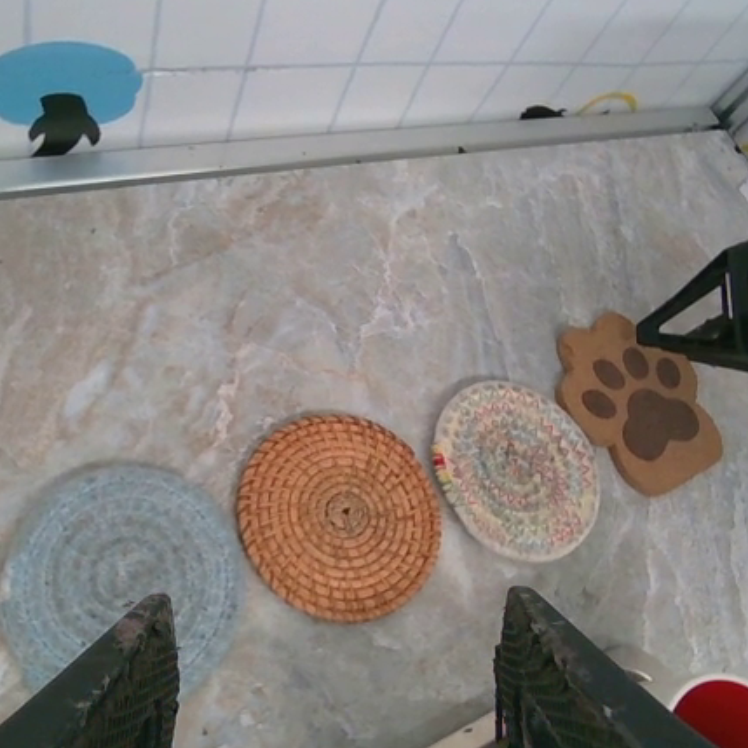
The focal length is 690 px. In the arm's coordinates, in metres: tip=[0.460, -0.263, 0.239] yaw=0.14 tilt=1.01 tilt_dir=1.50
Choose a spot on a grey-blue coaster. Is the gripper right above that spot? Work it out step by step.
Grey-blue coaster: pixel (115, 571)
Going straight down, the gripper lands at: (163, 716)
Error right in the picture: about -0.027 m
Error up in the picture: about 0.057 m
Picture right, in the arm's axes = (cos(yaw), sin(yaw)) = (cos(0.14), sin(0.14)) = (0.990, 0.140)
Picture up, in the arm's axes = (-sin(yaw), cos(yaw)) = (-0.140, 0.990)
Move = error right * picture right + error up * picture up = -0.027 * (0.990, 0.140) + 0.057 * (-0.140, 0.990) = (-0.035, 0.053) m
Goal = tip + move = (0.460, -0.263) + (-0.035, 0.053) = (0.425, -0.210) m
Length of the move = sqrt((-0.035)^2 + 0.053^2) = 0.064 m
Lined up (within 0.02 m)? 0.064 >= 0.02, so no
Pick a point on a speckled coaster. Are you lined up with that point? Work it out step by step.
Speckled coaster: pixel (515, 468)
Going straight down, the gripper lands at: (163, 716)
Error right in the picture: about 0.180 m
Error up in the picture: about 0.130 m
Picture right, in the arm's axes = (cos(yaw), sin(yaw)) = (cos(0.14), sin(0.14)) = (0.990, 0.140)
Picture up, in the arm's axes = (-sin(yaw), cos(yaw)) = (-0.140, 0.990)
Move = error right * picture right + error up * picture up = 0.180 * (0.990, 0.140) + 0.130 * (-0.140, 0.990) = (0.160, 0.154) m
Goal = tip + move = (0.460, -0.263) + (0.160, 0.154) = (0.620, -0.109) m
Length of the move = sqrt(0.160^2 + 0.154^2) = 0.222 m
Lined up (within 0.02 m)? 0.222 >= 0.02, so no
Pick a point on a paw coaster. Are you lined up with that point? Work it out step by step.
Paw coaster: pixel (640, 403)
Going straight down, the gripper lands at: (163, 716)
Error right in the picture: about 0.279 m
Error up in the picture: about 0.186 m
Picture right, in the arm's axes = (cos(yaw), sin(yaw)) = (cos(0.14), sin(0.14)) = (0.990, 0.140)
Picture up, in the arm's axes = (-sin(yaw), cos(yaw)) = (-0.140, 0.990)
Move = error right * picture right + error up * picture up = 0.279 * (0.990, 0.140) + 0.186 * (-0.140, 0.990) = (0.250, 0.223) m
Goal = tip + move = (0.460, -0.263) + (0.250, 0.223) = (0.710, -0.040) m
Length of the move = sqrt(0.250^2 + 0.223^2) = 0.335 m
Lined up (within 0.02 m)? 0.335 >= 0.02, so no
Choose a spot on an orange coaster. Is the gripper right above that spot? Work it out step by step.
Orange coaster: pixel (337, 515)
Going straight down, the gripper lands at: (163, 716)
Error right in the picture: about 0.075 m
Error up in the picture: about 0.093 m
Picture right, in the arm's axes = (cos(yaw), sin(yaw)) = (cos(0.14), sin(0.14)) = (0.990, 0.140)
Picture up, in the arm's axes = (-sin(yaw), cos(yaw)) = (-0.140, 0.990)
Move = error right * picture right + error up * picture up = 0.075 * (0.990, 0.140) + 0.093 * (-0.140, 0.990) = (0.061, 0.103) m
Goal = tip + move = (0.460, -0.263) + (0.061, 0.103) = (0.521, -0.160) m
Length of the move = sqrt(0.061^2 + 0.103^2) = 0.120 m
Lined up (within 0.02 m)? 0.120 >= 0.02, so no
